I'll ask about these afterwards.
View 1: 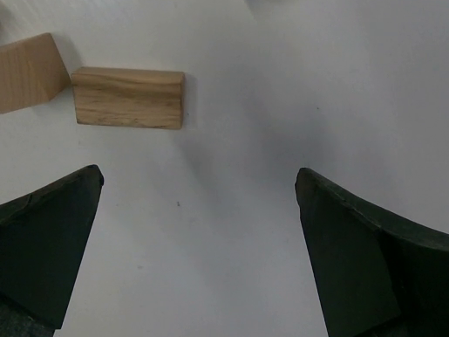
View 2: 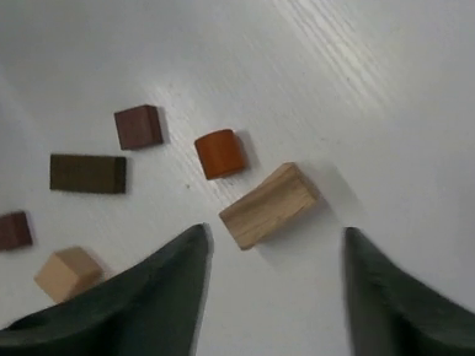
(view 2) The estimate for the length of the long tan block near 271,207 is six centimetres.
